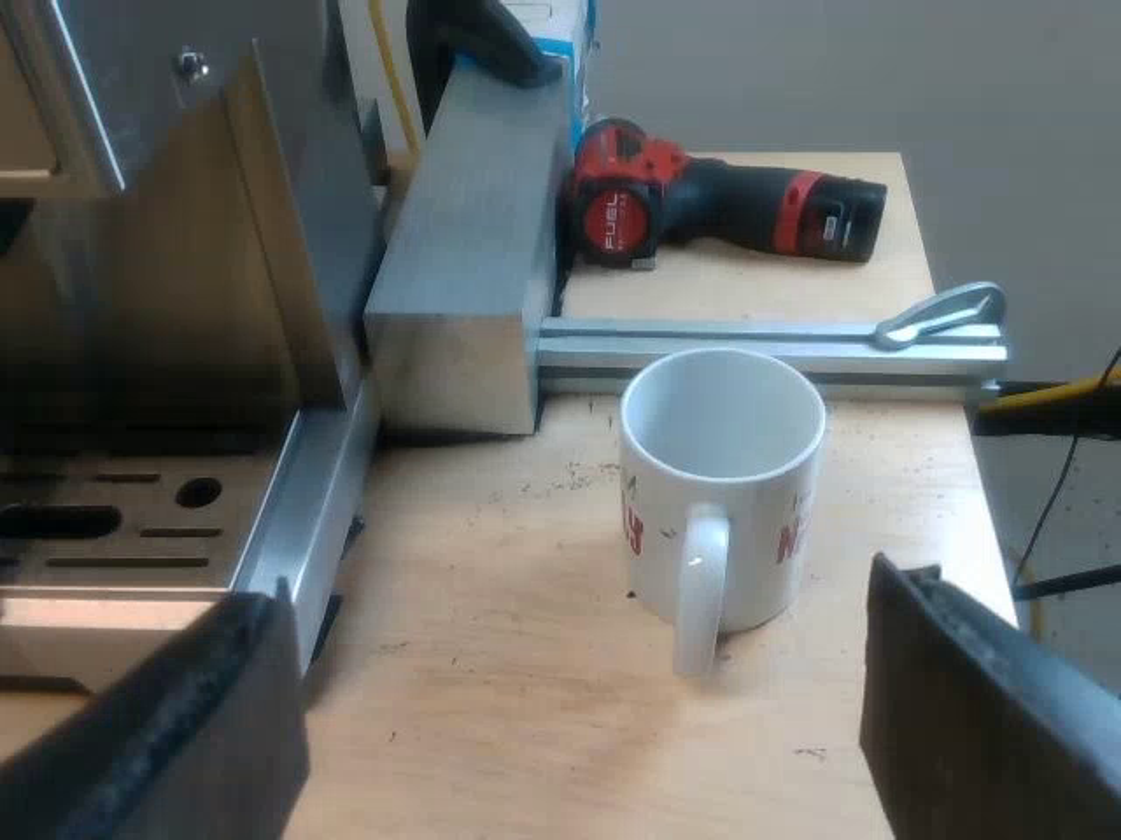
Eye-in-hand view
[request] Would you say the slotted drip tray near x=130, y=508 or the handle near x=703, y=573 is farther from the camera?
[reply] The slotted drip tray is farther.
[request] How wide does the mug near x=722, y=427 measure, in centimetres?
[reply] Probably around 7.4 cm.
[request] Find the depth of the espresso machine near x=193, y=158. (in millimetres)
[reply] Maybe 421 mm.
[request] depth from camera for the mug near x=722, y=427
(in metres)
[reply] It's about 0.475 m away.
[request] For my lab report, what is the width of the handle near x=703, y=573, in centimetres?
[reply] I'd put it at 1.7 cm.
